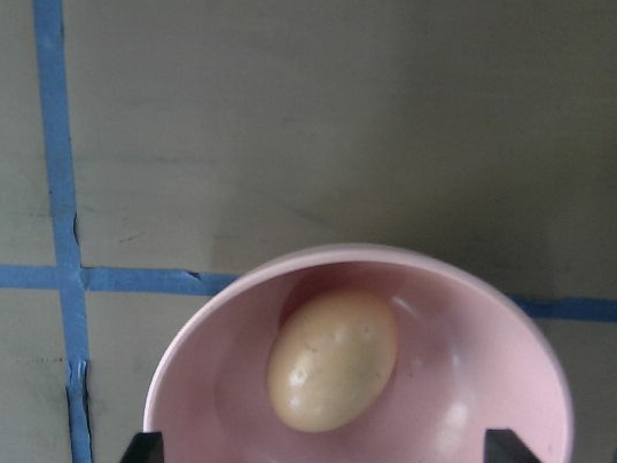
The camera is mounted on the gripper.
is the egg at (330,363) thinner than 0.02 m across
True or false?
False
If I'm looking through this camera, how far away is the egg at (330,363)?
7.2 in
